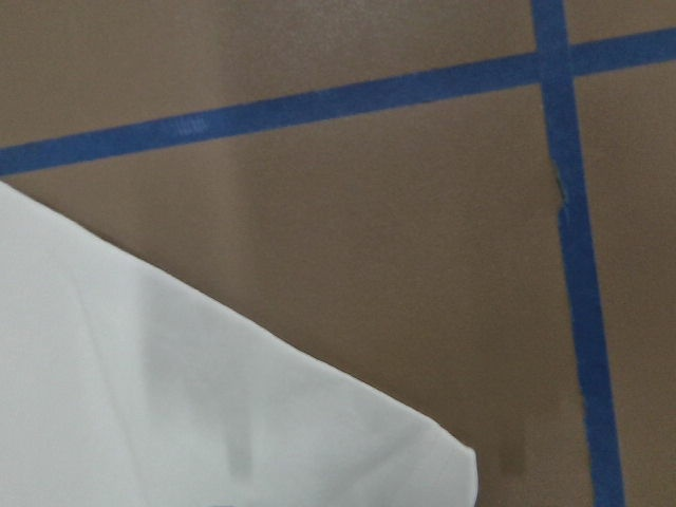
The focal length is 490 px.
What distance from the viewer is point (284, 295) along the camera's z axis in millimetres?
169

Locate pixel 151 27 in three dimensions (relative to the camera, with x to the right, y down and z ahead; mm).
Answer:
(-65, -77, 169)

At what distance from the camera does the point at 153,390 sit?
0.567 feet

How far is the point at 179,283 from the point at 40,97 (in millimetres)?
83

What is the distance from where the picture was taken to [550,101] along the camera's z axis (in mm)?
158

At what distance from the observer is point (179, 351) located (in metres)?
0.171

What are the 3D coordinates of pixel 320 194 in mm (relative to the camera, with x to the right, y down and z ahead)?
(-6, -19, 166)

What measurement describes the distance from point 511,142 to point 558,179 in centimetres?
1.9

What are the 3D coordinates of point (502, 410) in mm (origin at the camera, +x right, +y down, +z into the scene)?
(55, 53, 164)

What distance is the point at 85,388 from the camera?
175 mm

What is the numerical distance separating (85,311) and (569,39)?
18.8cm

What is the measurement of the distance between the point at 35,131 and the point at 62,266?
5.0 centimetres

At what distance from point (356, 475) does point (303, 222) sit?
88 mm

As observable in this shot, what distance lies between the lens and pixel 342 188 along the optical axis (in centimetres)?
16.5

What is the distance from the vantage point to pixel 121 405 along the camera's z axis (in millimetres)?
174

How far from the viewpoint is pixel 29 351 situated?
0.176 meters

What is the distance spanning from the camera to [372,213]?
165 millimetres

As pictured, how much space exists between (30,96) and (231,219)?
8.6 cm
